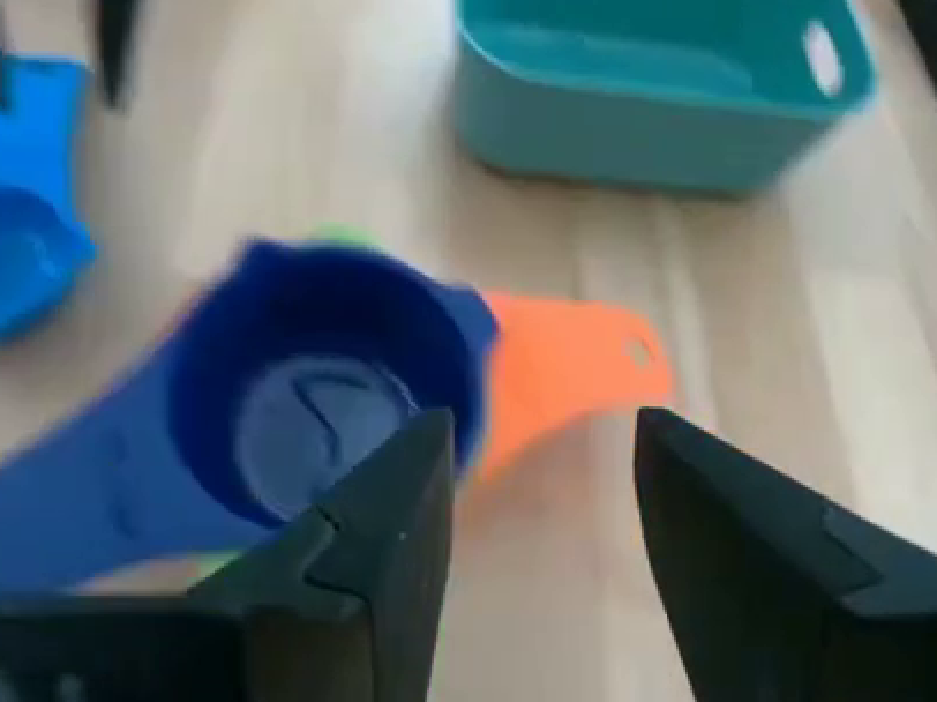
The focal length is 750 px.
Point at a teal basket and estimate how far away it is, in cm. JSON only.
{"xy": [651, 54], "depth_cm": 34.1}
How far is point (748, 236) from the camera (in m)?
0.300
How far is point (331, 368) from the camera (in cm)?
21.9
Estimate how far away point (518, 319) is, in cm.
20.3
